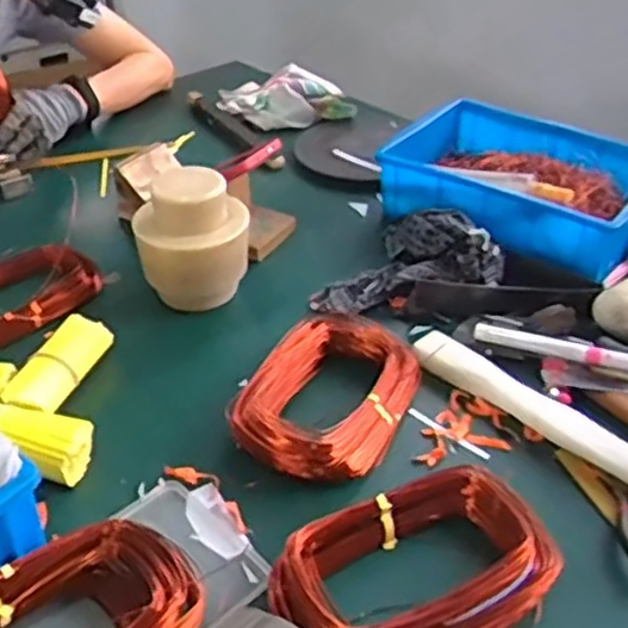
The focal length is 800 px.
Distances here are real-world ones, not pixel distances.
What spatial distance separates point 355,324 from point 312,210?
13.37 inches

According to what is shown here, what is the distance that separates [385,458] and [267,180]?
55.0cm

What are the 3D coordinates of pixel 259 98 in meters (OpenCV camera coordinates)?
(-0.082, -0.324, 1.187)

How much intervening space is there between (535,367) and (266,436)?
0.28 meters

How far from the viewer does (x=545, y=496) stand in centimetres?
62.3

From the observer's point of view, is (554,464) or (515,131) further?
(515,131)

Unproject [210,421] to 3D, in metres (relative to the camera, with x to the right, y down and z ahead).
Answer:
(-0.092, 0.095, 0.718)

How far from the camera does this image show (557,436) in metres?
0.66

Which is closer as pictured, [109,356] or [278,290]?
[109,356]

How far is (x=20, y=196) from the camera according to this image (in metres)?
1.02

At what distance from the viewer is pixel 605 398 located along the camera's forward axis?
700 millimetres

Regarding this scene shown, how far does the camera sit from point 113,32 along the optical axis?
1256mm

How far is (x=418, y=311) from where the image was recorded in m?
0.81

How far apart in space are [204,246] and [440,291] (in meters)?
0.24

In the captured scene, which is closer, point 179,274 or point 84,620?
point 84,620

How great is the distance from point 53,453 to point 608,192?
2.216ft

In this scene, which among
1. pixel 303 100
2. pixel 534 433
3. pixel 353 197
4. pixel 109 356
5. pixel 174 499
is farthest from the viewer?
pixel 303 100

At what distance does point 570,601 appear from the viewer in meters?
0.57

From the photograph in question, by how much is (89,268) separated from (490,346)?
42.0 cm

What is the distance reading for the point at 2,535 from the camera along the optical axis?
1.757 feet

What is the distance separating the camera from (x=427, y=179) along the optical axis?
0.91 m

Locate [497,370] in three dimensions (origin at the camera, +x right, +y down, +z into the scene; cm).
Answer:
(16.0, 4.9, 70.4)

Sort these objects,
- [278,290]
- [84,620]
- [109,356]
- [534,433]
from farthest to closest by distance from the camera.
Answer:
[278,290] → [109,356] → [534,433] → [84,620]
